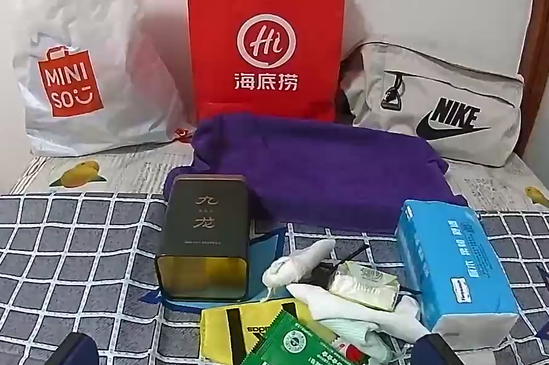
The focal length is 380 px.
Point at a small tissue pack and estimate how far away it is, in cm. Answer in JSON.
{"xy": [362, 285], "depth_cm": 28.6}
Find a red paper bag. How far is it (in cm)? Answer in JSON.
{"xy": [265, 44], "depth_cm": 50.3}
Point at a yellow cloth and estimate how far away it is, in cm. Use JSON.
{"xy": [225, 329], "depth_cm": 29.0}
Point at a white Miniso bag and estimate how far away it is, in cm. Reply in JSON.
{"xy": [77, 61], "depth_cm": 41.5}
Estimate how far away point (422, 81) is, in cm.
52.6
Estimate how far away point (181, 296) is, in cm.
34.5
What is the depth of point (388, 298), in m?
0.283
